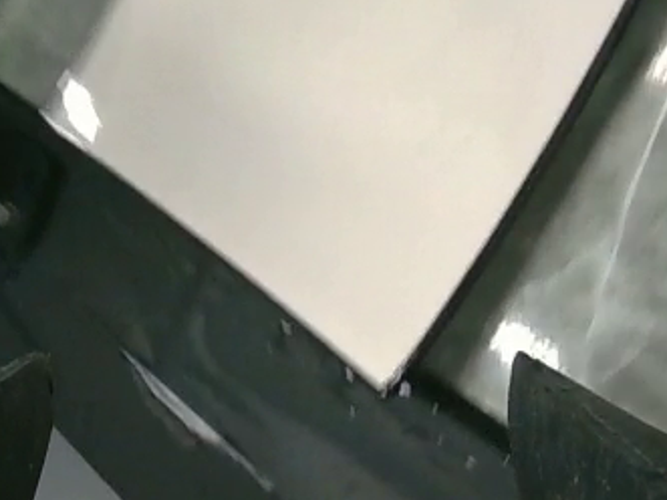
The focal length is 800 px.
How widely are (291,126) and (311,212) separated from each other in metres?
0.04

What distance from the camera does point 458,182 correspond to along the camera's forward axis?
26.4 cm

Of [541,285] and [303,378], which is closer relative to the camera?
[541,285]

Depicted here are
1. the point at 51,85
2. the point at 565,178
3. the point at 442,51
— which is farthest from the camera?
the point at 51,85

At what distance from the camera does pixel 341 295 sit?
0.28 meters

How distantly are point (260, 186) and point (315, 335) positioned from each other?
0.212ft

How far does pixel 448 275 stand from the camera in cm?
26.1

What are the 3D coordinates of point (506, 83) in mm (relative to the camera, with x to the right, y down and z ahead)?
(55, -53, 257)

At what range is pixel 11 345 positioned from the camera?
15.40 inches

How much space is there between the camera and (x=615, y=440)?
10.2cm

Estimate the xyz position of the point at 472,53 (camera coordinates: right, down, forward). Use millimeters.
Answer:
(46, -65, 266)

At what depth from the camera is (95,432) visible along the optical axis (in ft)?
1.14

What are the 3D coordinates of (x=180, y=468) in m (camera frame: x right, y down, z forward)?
(-0.062, 0.089, 0.316)

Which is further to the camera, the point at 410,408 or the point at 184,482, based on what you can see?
the point at 184,482

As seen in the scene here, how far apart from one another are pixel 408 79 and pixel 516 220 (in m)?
0.07

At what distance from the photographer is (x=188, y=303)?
0.33 m

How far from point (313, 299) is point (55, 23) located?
22.2 centimetres

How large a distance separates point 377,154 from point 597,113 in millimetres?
77

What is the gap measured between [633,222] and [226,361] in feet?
0.53

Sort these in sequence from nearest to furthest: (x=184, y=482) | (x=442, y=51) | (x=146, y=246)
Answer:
(x=442, y=51) < (x=184, y=482) < (x=146, y=246)

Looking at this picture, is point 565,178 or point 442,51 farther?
point 442,51

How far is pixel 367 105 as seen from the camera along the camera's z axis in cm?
28.8

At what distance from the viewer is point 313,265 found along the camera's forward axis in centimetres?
29.3
